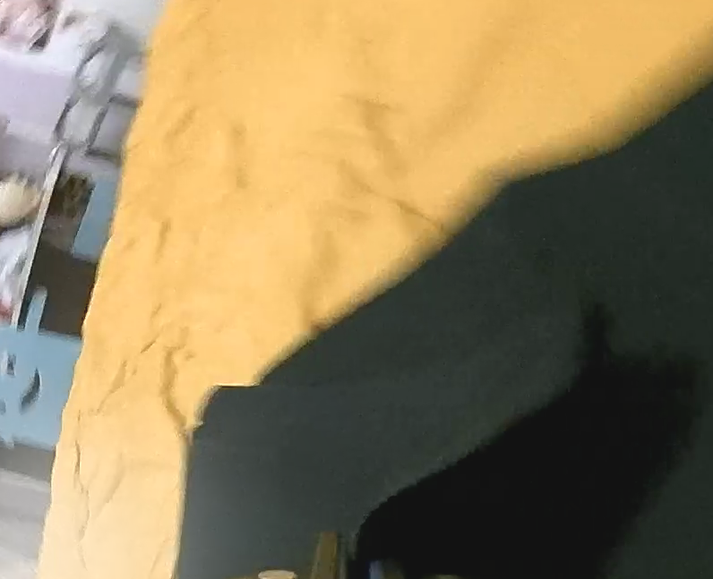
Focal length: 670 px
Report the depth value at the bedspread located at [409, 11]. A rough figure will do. I'd estimate 45 centimetres.
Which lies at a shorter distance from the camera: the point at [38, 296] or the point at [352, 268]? The point at [352, 268] is the nearer one.
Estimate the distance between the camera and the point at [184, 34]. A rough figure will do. Around 115 centimetres.
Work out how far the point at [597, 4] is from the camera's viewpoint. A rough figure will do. Its depth is about 26 centimetres.
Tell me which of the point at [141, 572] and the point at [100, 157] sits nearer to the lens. The point at [141, 572] is closest.
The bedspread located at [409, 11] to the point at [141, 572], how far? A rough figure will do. That's roughly 54 centimetres.
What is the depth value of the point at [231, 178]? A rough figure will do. I'd estimate 71 centimetres.
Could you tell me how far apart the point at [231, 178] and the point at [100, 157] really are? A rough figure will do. They're about 141 centimetres apart.
